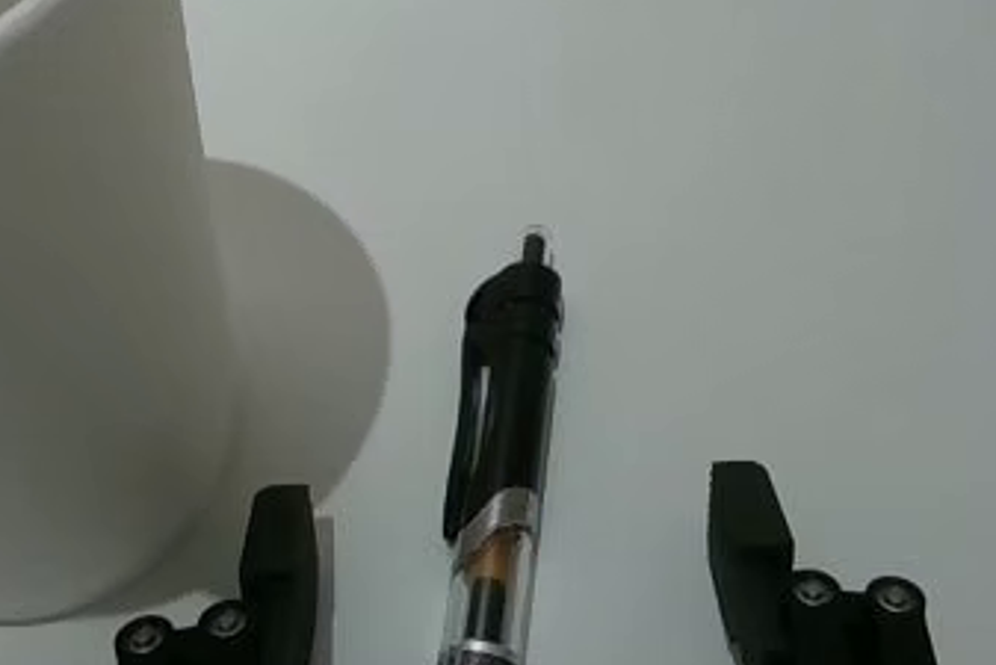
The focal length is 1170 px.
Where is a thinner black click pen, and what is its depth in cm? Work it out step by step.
Pixel: (509, 338)
Edge pixels: (448, 494), (539, 504)
Span in the image = √((539 − 448)² + (504 − 494)²) = 92 px
Physical span ≈ 1.4 cm
Depth = focal length × physical span ÷ span in the image = 1170 × 1.4 ÷ 92 = 17.8 cm
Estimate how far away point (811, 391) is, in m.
0.192
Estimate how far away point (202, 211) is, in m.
0.144
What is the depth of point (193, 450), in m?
0.170
